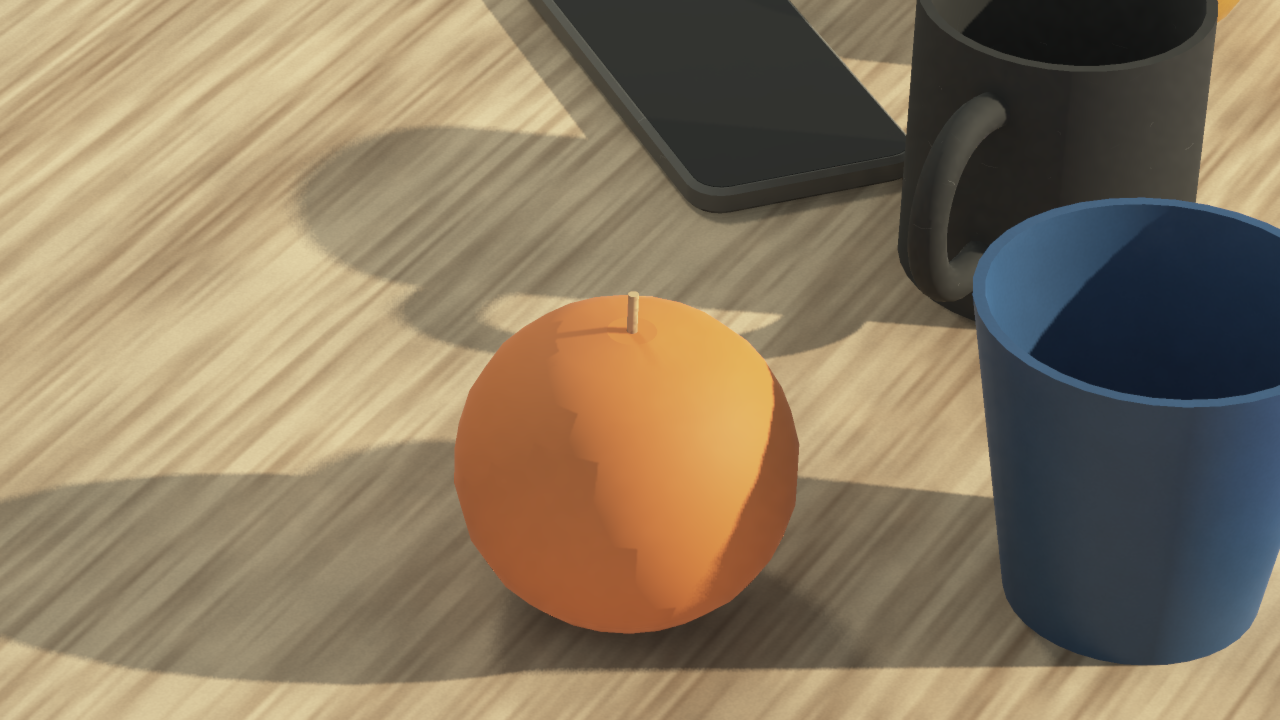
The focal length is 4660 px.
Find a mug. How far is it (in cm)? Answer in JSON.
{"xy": [1043, 119], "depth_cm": 118.8}
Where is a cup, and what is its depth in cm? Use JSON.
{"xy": [1124, 475], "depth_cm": 106.6}
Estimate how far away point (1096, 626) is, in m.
1.101
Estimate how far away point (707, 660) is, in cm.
110.3
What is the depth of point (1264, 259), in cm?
111.5
